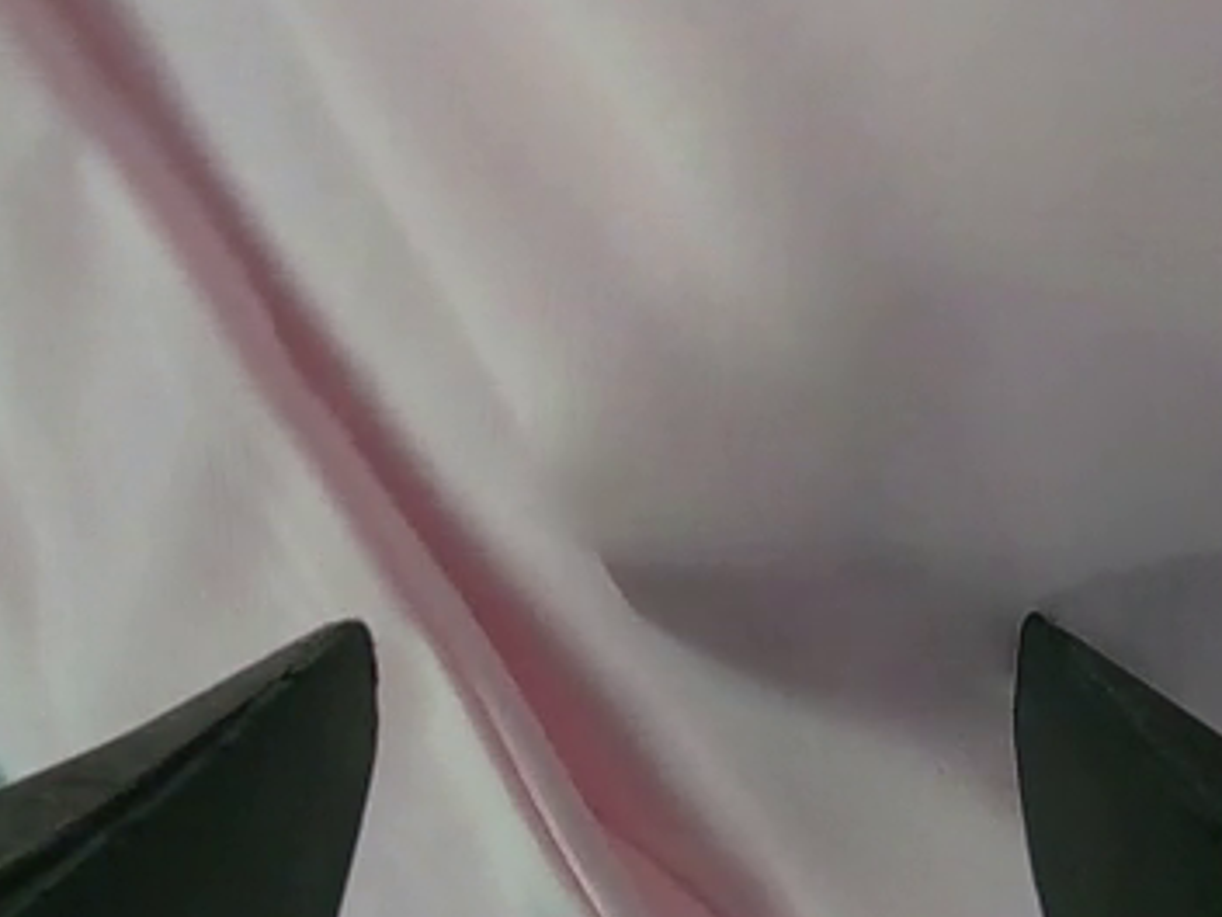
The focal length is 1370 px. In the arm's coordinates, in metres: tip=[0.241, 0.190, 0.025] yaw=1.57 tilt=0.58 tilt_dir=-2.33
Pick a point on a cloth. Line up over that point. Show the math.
Cloth: pixel (748, 185)
Spot straight below the gripper: (739, 603)
Offset right in the image ≈ 0.001 m
Offset up in the image ≈ 0.049 m
Image right, in the arm's axes = (cos(yaw), sin(yaw)) = (cos(1.57), sin(1.57)) = (0.001, 1.000)
Image up, in the arm's axes = (-sin(yaw), cos(yaw)) = (-1.000, 0.001)
Move = offset right × image right + offset up × image up = 0.001 × (0.001, 1.000) + 0.049 × (-1.000, 0.001) = (-0.049, 0.001) m
New position = tip + move = (0.241, 0.190) + (-0.049, 0.001) = (0.192, 0.191) m
Distance to move = √((-0.049)² + 0.001²) = 0.049 m
Lined up already (within 0.02 m)? 0.049 ≥ 0.02, so no
